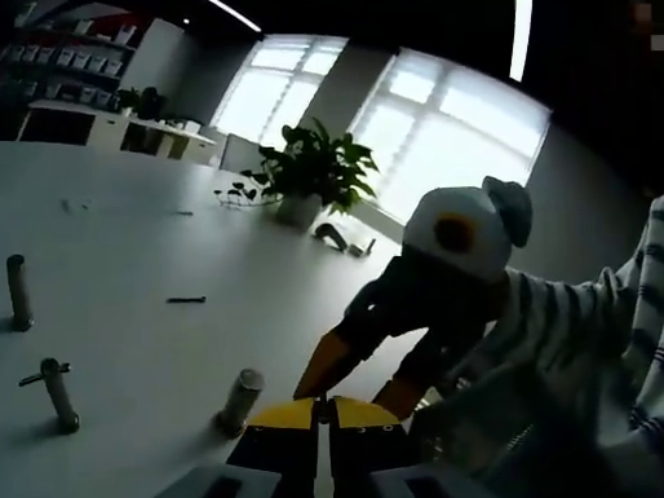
- Using depth, how far is the spot at pixel (134, 265) from the spot at pixel (288, 348) (centimetres)? Just the number.
= 23.4
- Work out how far the spot at pixel (504, 230) is from the camera's viewpoint. [centimetres] Just the number.
= 15.3
- distance camera the spot at pixel (131, 352)
[centimetres] Just the number.
= 18.4
- Is it the spot at pixel (200, 168) or the spot at pixel (226, 120) that's farther from the camera?
= spot at pixel (226, 120)
- distance from camera to the spot at pixel (288, 348) (centimetres)? Just the number.
= 31.7
- Give the depth of the spot at pixel (134, 265) relative to the camera. [centimetres] Just the number.
= 29.2
- Depth of the spot at pixel (273, 54) from the viewer (centimetres)? Just the number.
= 320.9
- Tell me the distance between the spot at pixel (226, 120) and the spot at pixel (504, 230). [centimetres] Just the number.
= 419.2
